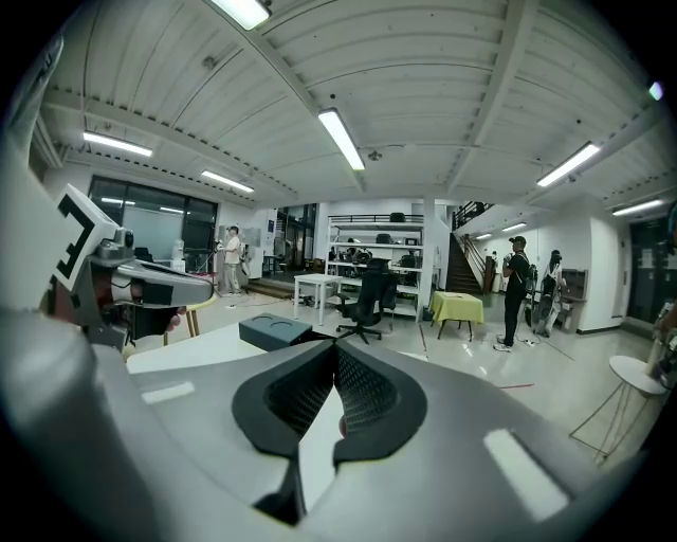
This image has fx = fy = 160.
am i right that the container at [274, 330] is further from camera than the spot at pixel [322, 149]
No.
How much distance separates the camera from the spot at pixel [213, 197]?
3.88m.
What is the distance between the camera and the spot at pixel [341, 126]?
1.41m.
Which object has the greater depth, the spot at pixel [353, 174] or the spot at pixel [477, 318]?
The spot at pixel [353, 174].
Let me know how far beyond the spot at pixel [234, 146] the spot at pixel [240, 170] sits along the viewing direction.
0.57m.
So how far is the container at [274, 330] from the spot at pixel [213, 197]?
5.32m.
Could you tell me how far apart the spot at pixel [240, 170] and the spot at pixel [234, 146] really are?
0.61m.
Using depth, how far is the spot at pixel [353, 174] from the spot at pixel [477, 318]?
3.23m.
